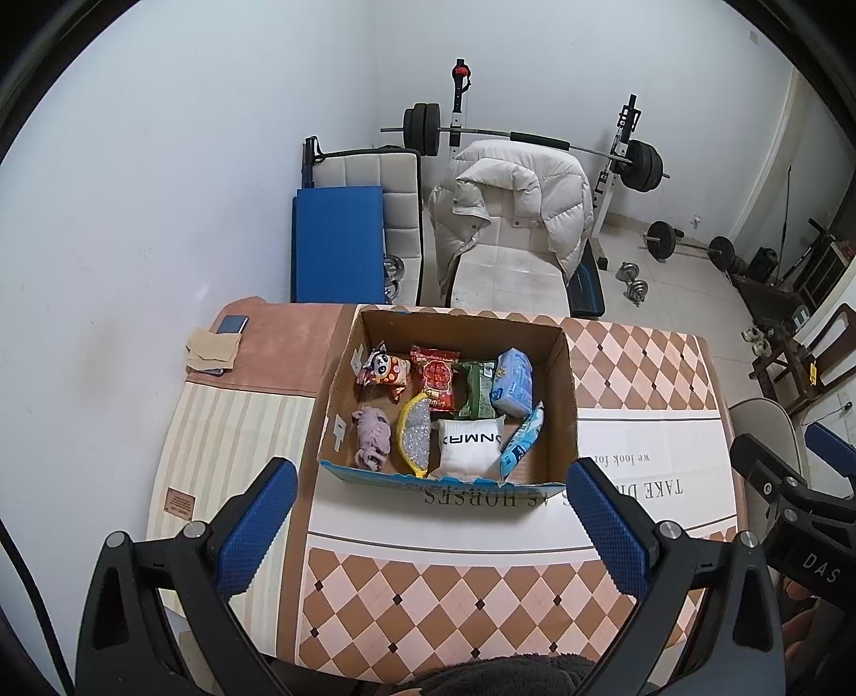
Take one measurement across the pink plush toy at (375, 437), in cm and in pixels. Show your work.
Real span: about 5.0 cm
Endpoints: (357, 439), (390, 437)
Apparent span = sqrt((390 - 357)^2 + (439 - 437)^2) = 33 px
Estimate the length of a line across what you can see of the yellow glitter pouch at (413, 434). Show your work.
Real span: about 5.2 cm
Endpoints: (395, 433), (430, 435)
Apparent span = sqrt((430 - 395)^2 + (435 - 433)^2) = 35 px
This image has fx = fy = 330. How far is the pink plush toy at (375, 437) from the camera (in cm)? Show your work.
Depth = focal length * real span / apparent span = 330 * 5.0 / 33 = 50.0 cm
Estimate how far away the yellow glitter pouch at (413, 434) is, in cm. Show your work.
Depth = focal length * real span / apparent span = 330 * 5.2 / 35 = 49.0 cm
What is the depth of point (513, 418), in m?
0.528
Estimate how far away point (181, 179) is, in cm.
43.8
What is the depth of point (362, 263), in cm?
100.3
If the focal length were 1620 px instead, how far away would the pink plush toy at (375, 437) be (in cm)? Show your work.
Depth = focal length * real span / apparent span = 1620 * 5.0 / 33 = 245.5 cm
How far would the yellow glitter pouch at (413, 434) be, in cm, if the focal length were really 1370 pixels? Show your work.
Depth = focal length * real span / apparent span = 1370 * 5.2 / 35 = 203.5 cm
